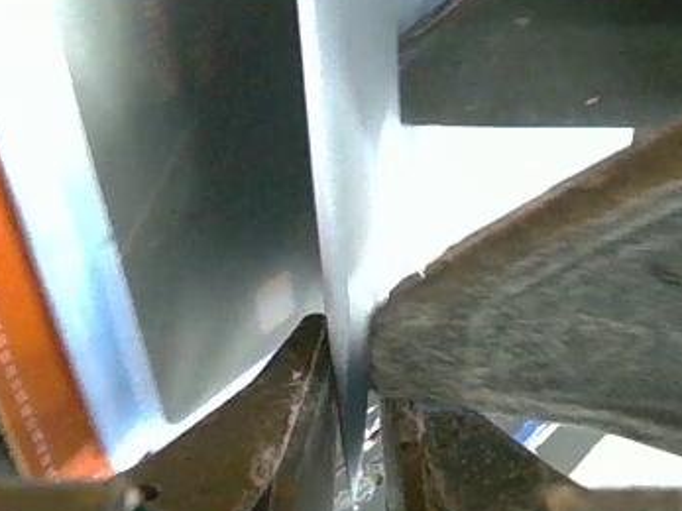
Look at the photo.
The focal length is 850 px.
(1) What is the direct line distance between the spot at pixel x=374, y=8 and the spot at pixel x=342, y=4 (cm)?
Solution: 1.3 centimeters or so.
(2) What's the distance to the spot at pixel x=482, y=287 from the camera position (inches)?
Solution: Around 3.5 inches.
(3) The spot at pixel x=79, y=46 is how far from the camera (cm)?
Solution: Close to 11.4 centimeters.
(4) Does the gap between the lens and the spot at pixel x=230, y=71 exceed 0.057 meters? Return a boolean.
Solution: true
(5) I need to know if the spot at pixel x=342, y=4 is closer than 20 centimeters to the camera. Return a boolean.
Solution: true
